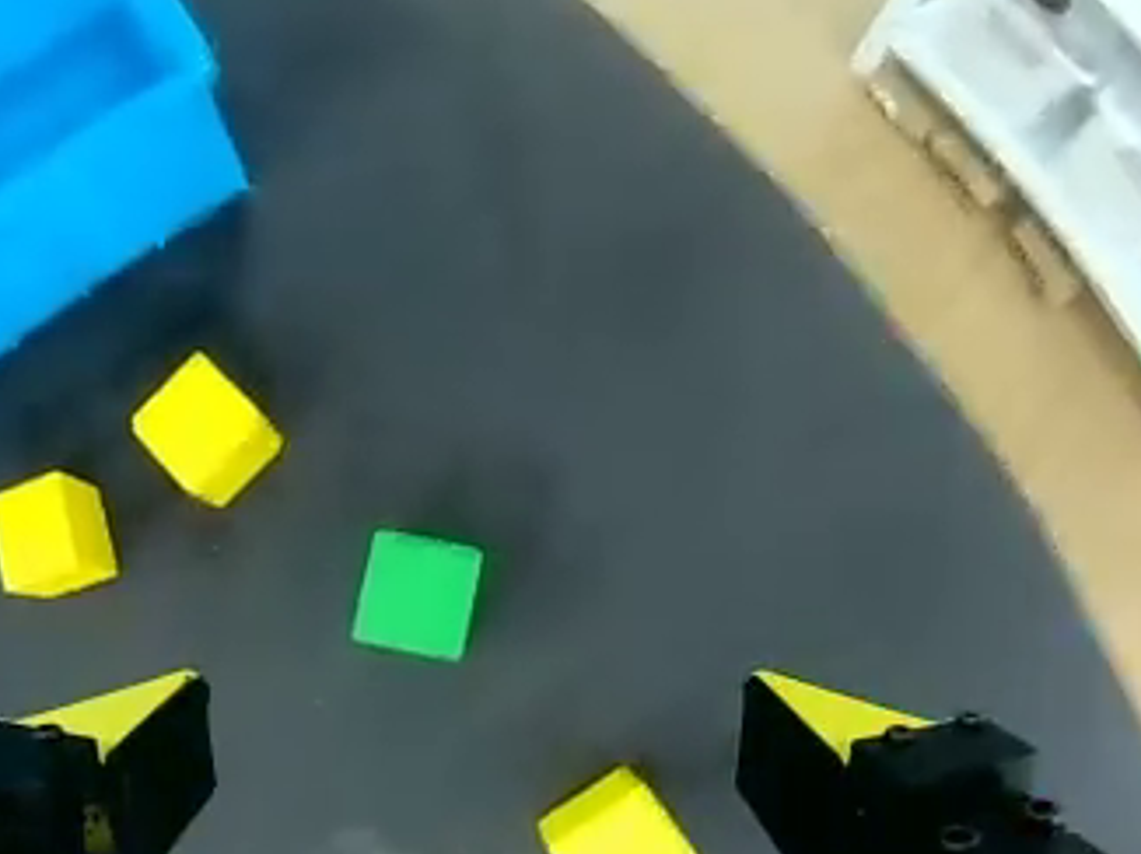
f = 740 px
How much jaw opening does the green cube located at (x=421, y=582) require (mm)? Leave out the unit. -> 30
In this image, which is closer: the green cube located at (x=421, y=582) or the blue bin located at (x=8, y=134)? -> green cube
Depth reading at the yellow cube located at (x=614, y=838) (mm)? Leave out the unit. -> 171
